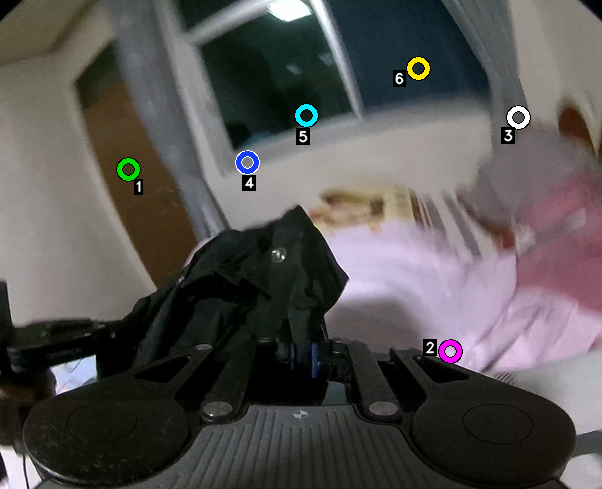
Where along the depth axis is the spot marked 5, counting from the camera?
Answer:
1.38 meters
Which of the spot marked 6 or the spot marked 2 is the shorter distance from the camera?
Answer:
The spot marked 2
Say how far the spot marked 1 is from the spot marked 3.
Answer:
2.46 meters
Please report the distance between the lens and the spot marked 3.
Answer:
0.95 meters
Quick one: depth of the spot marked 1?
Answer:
1.70 meters
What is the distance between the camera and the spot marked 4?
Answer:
1.57 meters
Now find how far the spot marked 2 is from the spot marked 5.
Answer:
1.40 meters
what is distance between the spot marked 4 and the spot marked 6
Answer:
1.10 meters
